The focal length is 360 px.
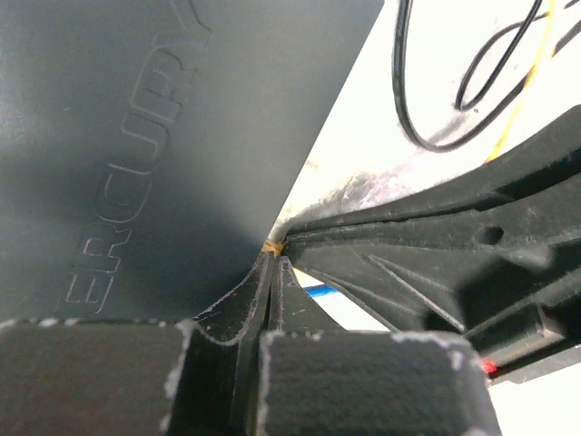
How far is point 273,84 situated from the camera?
9.7 cm

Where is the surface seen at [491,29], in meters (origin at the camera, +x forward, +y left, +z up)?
(0.177, -0.102, 0.096)

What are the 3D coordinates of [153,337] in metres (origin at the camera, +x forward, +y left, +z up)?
(0.033, 0.013, -0.011)

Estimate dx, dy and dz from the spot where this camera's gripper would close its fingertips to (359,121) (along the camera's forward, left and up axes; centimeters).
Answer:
(0.7, -3.7, 6.1)

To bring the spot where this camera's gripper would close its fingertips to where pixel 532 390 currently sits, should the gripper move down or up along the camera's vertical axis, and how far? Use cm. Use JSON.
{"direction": "down", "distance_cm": 27.9}

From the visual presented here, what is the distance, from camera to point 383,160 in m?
0.178

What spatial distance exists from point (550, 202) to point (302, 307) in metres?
0.082

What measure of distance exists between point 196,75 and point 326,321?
6.5 cm

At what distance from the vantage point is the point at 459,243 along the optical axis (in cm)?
11.6

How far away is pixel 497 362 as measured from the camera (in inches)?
5.31

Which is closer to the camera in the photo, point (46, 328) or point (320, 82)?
point (46, 328)

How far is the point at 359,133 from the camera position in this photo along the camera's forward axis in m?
0.160

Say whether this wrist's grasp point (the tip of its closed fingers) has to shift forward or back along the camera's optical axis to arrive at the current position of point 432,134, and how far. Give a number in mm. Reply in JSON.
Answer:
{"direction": "forward", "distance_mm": 42}

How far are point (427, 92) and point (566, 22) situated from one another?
121 mm

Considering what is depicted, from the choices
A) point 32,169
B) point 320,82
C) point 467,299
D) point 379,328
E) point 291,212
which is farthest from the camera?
point 379,328

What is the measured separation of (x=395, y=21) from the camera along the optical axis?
14.1cm

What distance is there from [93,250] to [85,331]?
0.213 feet

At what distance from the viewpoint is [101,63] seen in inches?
2.87

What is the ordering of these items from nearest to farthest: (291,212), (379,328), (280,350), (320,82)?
(280,350), (320,82), (291,212), (379,328)

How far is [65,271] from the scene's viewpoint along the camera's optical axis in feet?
0.293

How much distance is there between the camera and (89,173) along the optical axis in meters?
0.082

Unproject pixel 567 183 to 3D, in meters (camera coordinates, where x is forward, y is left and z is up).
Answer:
(0.106, -0.084, 0.011)

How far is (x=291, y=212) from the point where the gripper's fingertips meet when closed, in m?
0.025

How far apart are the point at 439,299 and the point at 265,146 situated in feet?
0.301

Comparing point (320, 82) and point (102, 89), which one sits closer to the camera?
point (102, 89)

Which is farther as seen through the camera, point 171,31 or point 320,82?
point 320,82
